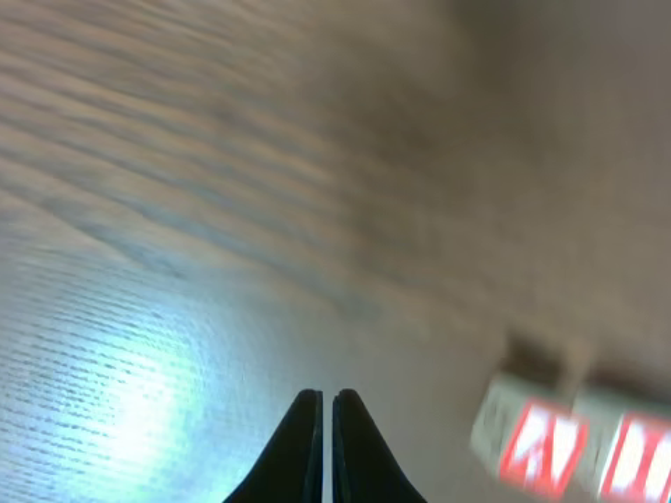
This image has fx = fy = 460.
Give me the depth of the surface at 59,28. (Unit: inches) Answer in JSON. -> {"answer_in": 7.2}
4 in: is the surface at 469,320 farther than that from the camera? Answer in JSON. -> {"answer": true}
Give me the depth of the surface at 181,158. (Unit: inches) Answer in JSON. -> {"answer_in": 7.5}
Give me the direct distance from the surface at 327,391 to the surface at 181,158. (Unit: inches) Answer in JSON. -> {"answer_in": 4.7}
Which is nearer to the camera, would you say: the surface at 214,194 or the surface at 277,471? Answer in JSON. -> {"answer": "surface at 277,471"}
